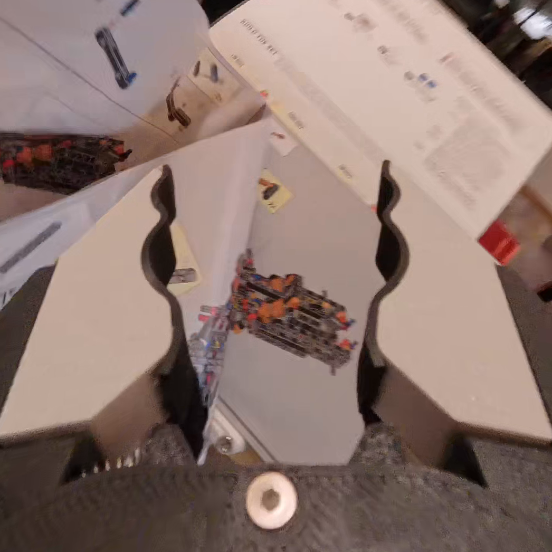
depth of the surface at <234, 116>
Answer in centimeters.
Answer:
approx. 31.1 cm
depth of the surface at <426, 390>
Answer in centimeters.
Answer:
approx. 7.0 cm
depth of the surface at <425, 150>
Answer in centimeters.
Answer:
approx. 34.6 cm
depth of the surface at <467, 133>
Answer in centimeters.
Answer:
approx. 36.1 cm
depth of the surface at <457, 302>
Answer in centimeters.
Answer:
approx. 8.3 cm
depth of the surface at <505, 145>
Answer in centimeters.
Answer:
approx. 37.0 cm
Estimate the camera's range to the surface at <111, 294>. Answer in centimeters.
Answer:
approx. 8.3 cm
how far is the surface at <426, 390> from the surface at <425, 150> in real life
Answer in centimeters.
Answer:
approx. 32.1 cm
